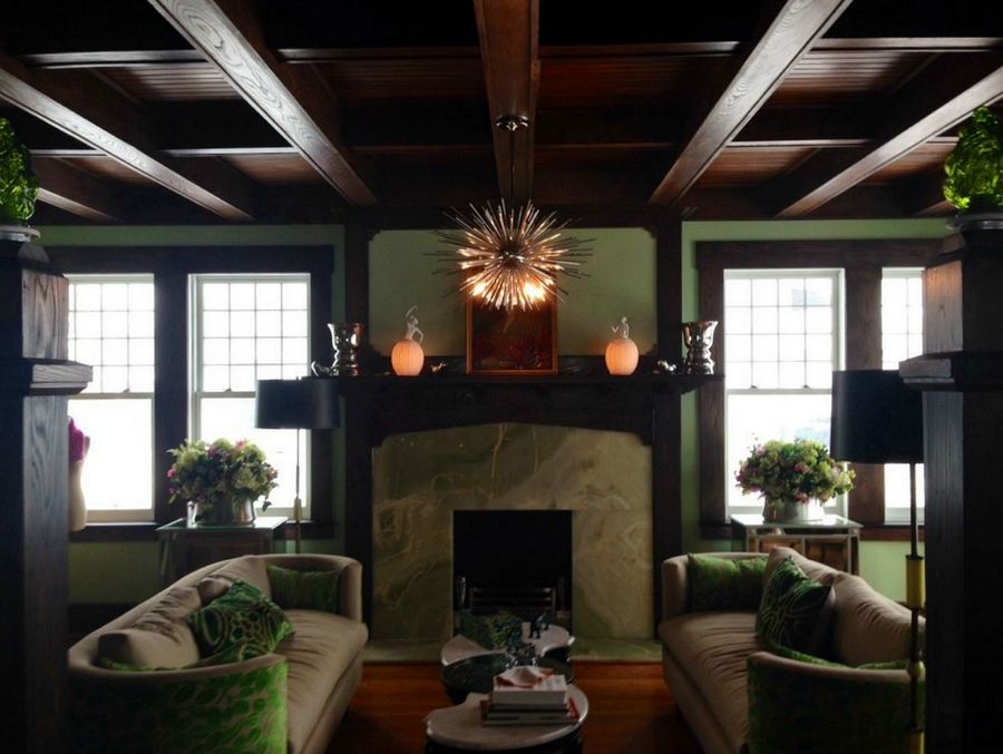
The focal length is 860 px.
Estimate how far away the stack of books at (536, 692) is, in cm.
320.5
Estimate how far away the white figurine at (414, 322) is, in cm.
555.9
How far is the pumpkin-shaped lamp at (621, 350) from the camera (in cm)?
542.2
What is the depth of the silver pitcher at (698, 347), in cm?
542.2
